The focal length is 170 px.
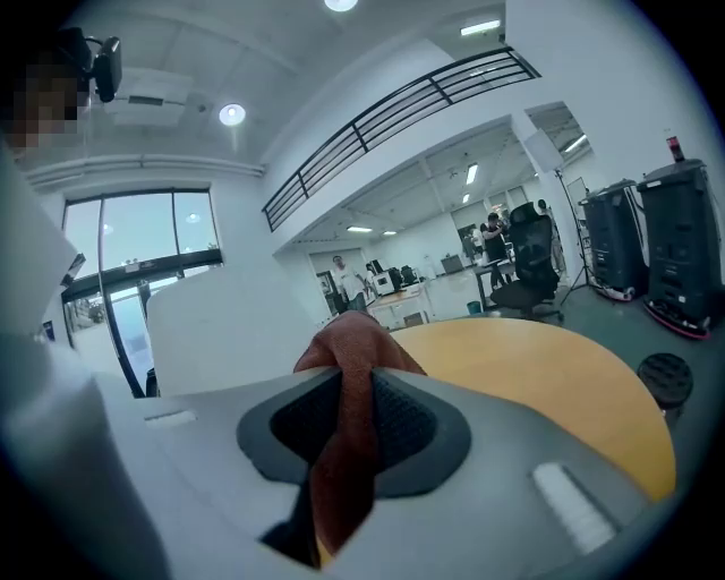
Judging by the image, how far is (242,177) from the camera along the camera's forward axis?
3573mm

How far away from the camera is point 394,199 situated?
3.551 m

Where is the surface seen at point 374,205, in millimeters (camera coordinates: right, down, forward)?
(319, -1786, 3621)

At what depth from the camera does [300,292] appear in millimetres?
4271

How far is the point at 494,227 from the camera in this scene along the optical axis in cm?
236.6

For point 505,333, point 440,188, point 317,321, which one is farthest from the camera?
point 317,321

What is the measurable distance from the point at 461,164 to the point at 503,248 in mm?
1773

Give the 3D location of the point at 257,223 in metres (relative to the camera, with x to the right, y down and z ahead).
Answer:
(-2.538, -1.522, 3.734)

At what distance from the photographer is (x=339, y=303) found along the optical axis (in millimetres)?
4915

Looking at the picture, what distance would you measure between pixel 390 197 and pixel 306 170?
184.7 cm

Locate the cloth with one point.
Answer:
(340,453)

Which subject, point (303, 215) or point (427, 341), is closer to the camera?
point (427, 341)

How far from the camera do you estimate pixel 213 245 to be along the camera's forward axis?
9.849ft

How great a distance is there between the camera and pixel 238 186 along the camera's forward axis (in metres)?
3.451

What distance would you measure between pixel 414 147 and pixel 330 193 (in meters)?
1.518

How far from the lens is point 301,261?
453.8cm

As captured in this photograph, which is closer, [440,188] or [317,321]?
[440,188]

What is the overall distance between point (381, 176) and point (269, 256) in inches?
122.04
